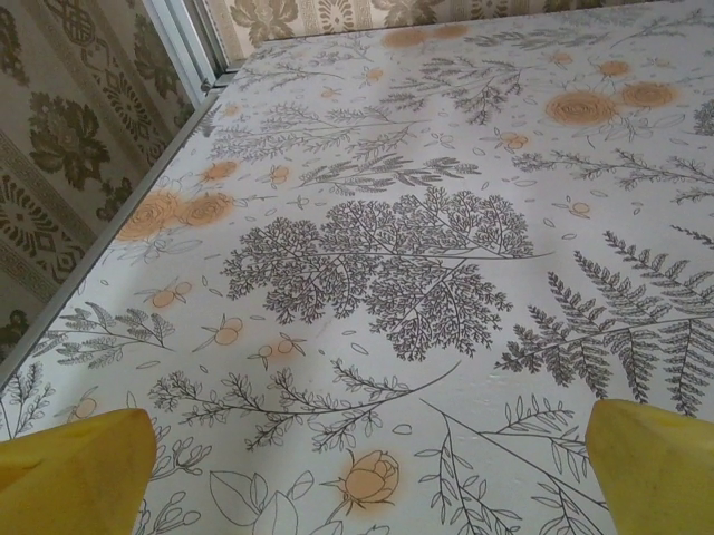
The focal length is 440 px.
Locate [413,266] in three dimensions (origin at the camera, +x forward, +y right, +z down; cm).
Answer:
(20.9, 2.5, -0.1)

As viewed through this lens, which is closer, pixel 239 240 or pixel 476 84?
pixel 239 240

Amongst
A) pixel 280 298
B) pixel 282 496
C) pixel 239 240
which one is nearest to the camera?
pixel 282 496

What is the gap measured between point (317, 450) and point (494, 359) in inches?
3.01

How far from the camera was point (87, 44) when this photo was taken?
1.105ft

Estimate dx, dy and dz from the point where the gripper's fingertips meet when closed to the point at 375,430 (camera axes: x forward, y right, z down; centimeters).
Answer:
(6.7, 0.4, 2.6)

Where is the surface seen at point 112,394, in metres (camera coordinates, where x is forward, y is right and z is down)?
(0.190, -0.110, 0.056)

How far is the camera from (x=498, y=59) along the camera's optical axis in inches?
12.98

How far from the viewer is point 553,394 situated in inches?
6.22

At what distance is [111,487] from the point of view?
0.081 metres

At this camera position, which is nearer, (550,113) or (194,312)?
(194,312)

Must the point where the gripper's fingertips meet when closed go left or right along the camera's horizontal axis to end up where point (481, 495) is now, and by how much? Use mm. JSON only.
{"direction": "right", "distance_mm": 37}

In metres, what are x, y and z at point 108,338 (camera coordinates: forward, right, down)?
(0.212, -0.124, 0.034)

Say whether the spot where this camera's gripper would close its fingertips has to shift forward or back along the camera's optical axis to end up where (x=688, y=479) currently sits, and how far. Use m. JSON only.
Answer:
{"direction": "back", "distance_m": 0.028}

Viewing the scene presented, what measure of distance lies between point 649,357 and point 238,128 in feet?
0.967

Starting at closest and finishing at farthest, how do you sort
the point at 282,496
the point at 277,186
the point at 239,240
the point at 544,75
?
the point at 282,496 → the point at 239,240 → the point at 277,186 → the point at 544,75

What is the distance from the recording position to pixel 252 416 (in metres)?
0.172

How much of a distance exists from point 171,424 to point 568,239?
0.194m

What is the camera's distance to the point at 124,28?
1.220 feet

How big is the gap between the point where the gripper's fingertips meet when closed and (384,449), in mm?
69

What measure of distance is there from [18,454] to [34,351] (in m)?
0.177

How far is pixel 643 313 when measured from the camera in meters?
0.173

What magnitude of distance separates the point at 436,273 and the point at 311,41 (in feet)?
1.035

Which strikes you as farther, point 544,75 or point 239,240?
point 544,75

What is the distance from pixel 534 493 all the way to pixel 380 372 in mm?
68

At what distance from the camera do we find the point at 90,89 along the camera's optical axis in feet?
1.121

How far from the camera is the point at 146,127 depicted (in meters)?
0.402
